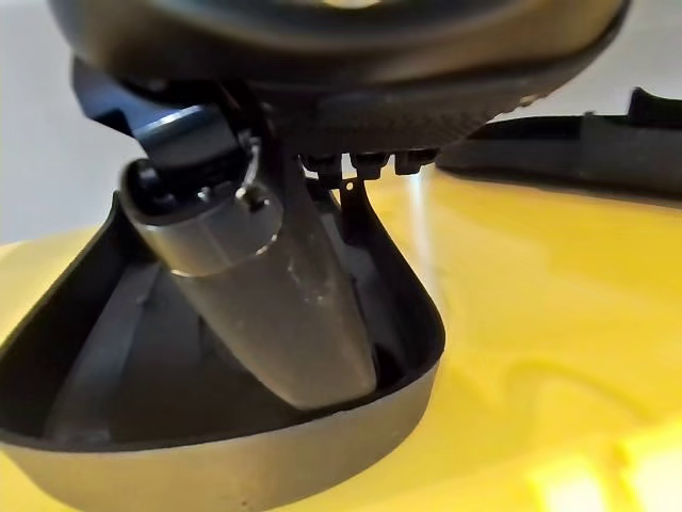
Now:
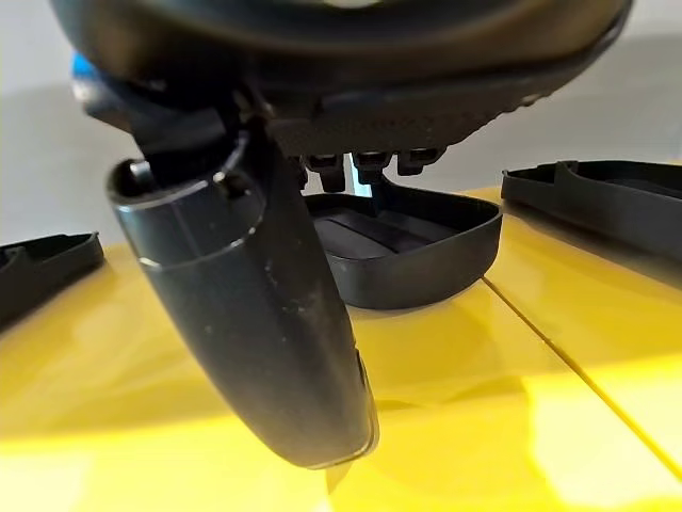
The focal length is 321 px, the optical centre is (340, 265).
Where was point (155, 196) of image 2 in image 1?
on the gripper
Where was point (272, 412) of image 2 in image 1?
moved
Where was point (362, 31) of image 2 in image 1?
on the gripper
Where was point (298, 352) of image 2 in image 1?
on the gripper
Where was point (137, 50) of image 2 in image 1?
on the gripper
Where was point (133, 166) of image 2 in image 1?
on the gripper
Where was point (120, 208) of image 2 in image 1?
on the gripper
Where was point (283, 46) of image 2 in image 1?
on the gripper
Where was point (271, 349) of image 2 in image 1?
moved
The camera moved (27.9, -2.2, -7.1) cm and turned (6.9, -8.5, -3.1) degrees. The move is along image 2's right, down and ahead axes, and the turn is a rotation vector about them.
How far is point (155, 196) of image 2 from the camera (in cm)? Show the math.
In image 1: it moves with the camera, so can't triangulate
Depth ≈ 5.2 cm
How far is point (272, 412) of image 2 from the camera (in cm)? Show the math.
In image 1: it moved, so can't triangulate
Depth ≈ 7.8 cm
